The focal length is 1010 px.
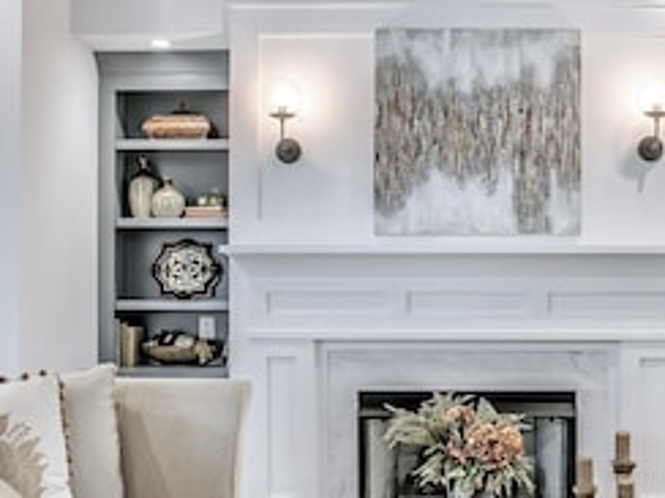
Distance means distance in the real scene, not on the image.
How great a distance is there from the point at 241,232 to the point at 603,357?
1.72m

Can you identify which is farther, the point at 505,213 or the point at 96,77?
the point at 96,77

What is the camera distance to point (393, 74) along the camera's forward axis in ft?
15.3

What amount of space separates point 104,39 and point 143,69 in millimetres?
305

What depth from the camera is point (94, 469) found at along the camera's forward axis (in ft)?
10.3

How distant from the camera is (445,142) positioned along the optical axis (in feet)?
15.1

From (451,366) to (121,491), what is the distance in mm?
1755

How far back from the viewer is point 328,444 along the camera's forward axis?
180 inches

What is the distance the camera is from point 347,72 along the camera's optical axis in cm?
471

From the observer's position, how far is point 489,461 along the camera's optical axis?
9.20 feet

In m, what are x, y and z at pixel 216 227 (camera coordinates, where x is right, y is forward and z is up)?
(-0.54, 5.21, 0.10)

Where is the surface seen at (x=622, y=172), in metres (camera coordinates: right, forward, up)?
(1.31, 4.46, 0.35)

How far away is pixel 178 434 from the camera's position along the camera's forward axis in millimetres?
3293

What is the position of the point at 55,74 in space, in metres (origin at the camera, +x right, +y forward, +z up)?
(-1.18, 4.84, 0.76)

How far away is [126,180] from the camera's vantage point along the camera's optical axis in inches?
214

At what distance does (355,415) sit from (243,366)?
544mm

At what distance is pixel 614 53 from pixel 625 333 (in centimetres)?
128

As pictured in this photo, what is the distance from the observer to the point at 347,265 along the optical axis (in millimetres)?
4596

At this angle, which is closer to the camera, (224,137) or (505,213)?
(505,213)

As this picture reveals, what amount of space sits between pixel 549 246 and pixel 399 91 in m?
0.98
